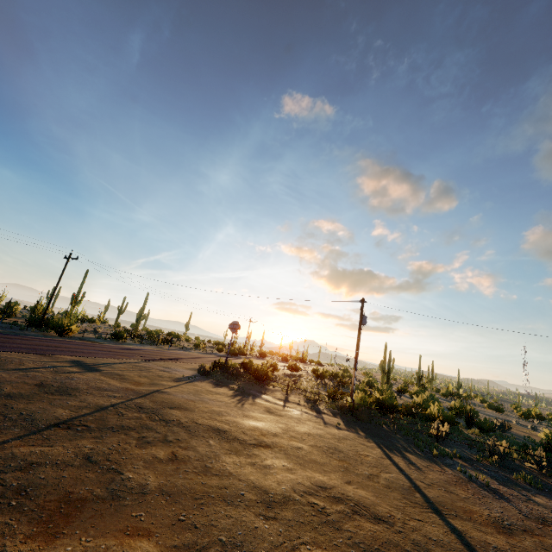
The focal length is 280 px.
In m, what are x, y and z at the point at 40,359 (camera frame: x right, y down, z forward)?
(-12.51, 4.41, 14.63)

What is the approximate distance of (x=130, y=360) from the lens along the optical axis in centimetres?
2109

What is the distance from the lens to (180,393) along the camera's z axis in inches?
540

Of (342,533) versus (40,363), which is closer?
(342,533)

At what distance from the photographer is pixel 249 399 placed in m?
16.1

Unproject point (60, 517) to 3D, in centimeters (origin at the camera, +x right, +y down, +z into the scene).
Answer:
(-354, 397, 454)

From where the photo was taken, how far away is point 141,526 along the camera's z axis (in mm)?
4711

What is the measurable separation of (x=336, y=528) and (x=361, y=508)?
1.37 meters

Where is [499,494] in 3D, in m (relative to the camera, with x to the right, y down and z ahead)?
(7.98, 7.79, 9.84)

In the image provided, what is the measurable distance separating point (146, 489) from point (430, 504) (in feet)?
25.2

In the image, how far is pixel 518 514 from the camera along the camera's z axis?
27.9 ft

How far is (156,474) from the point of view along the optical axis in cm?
632

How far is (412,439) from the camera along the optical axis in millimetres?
15648

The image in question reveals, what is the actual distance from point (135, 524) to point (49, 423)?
489 cm

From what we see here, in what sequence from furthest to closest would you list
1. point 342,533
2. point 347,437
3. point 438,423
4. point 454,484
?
point 438,423 > point 347,437 > point 454,484 > point 342,533

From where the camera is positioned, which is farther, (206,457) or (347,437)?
(347,437)

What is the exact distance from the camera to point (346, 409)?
18.4 m

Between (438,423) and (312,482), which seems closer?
(312,482)

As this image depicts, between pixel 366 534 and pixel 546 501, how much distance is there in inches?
382

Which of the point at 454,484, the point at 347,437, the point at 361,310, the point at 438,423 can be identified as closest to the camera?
the point at 454,484

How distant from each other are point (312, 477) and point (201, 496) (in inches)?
133

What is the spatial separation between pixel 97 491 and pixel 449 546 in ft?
24.4

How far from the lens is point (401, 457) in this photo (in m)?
11.6
